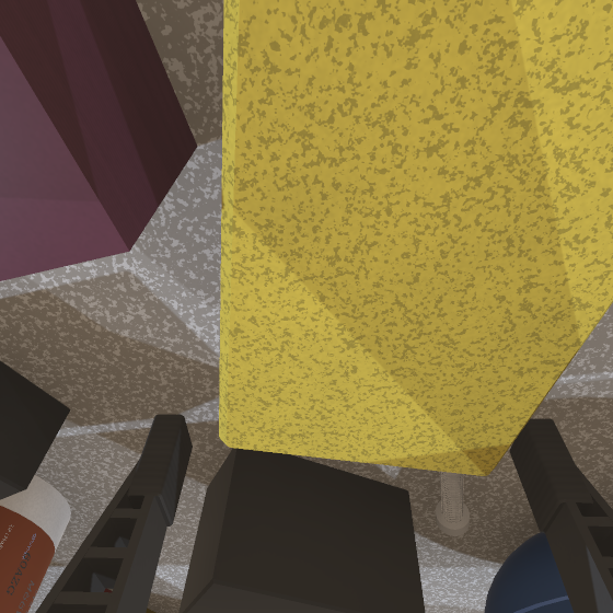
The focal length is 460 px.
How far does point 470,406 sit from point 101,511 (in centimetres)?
17.8

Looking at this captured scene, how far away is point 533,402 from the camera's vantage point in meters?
0.085

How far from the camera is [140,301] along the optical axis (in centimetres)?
12.2

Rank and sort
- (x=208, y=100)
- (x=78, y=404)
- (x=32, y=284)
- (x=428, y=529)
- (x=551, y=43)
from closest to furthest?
(x=551, y=43) → (x=208, y=100) → (x=32, y=284) → (x=78, y=404) → (x=428, y=529)

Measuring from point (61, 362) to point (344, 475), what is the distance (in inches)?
4.05

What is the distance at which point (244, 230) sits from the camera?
65 mm

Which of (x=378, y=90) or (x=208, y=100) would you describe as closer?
(x=378, y=90)

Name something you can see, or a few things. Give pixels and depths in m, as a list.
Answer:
- sponge (409, 221): 0.063 m
- box (301, 541): 0.142 m
- bowl (529, 581): 0.160 m
- bolt (452, 505): 0.163 m

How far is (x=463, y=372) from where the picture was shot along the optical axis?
8.1 centimetres

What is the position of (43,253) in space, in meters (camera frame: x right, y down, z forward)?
(-0.037, -0.007, 0.064)

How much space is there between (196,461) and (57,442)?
51 mm

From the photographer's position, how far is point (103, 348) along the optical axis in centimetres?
13.4

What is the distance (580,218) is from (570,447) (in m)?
0.122

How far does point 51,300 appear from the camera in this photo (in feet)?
0.404

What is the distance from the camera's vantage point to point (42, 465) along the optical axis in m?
0.176

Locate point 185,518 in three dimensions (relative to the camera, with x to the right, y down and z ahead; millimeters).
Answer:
(-53, 92, 198)

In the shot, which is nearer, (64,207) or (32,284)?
(64,207)

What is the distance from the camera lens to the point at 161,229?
108 mm
